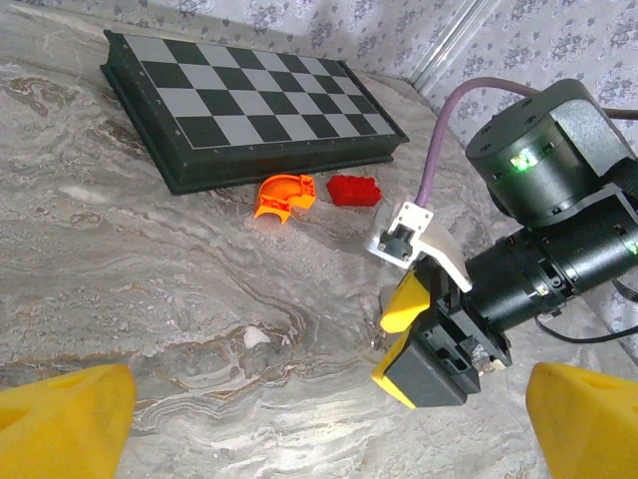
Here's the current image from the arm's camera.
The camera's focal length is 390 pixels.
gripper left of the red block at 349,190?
Yes.
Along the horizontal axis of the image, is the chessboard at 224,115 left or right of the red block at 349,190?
left
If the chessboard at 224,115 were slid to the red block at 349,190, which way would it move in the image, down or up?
down
